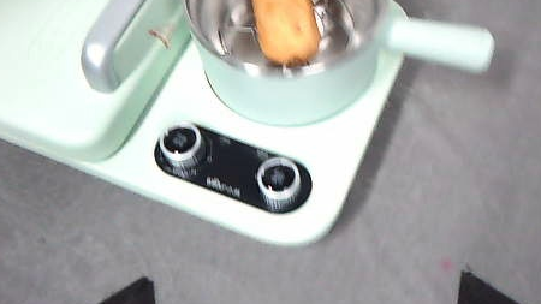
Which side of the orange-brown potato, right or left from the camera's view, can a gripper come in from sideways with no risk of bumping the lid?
right

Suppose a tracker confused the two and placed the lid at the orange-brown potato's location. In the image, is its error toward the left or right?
right

